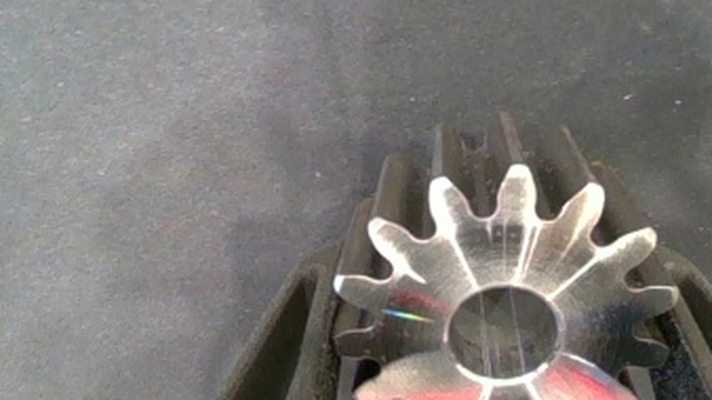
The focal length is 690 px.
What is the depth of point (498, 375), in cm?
10.2
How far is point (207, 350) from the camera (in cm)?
16.1
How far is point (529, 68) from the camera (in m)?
0.128
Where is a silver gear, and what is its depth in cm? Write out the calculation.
Position in the image: (510, 272)
Opposite edges: (366, 341), (669, 286)
Apparent size = sqrt((669 - 366)^2 + (341 - 286)^2) = 308 px
Real size ≈ 4.3 cm
Distance from the camera = focal length * real size / apparent size = 690 * 4.3 / 308 = 9.6 cm
